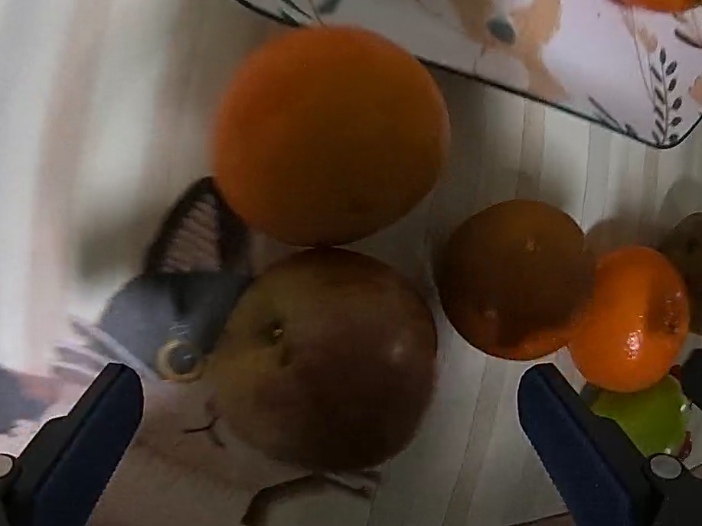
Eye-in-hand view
Q: Cropping away the half of the image with the green apple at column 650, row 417, which half would be kept, left or right?
A: Left.
Q: If I drag the green apple straight toward the brown fruit at column 322, row 362, which way does it move in the image, left or right?
A: Left.
